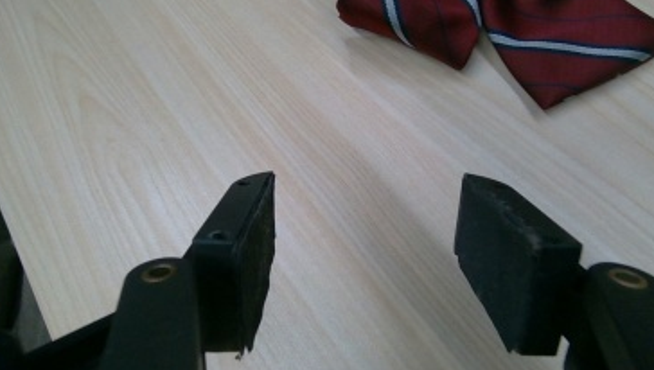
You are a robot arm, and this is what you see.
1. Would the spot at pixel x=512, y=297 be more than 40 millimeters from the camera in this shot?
yes
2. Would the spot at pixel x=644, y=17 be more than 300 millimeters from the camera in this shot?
no
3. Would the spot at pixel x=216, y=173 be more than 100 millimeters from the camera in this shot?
yes
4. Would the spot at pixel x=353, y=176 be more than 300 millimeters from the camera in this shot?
no
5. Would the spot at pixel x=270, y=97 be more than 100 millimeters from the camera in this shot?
yes
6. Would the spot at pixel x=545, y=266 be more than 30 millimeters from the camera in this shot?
yes
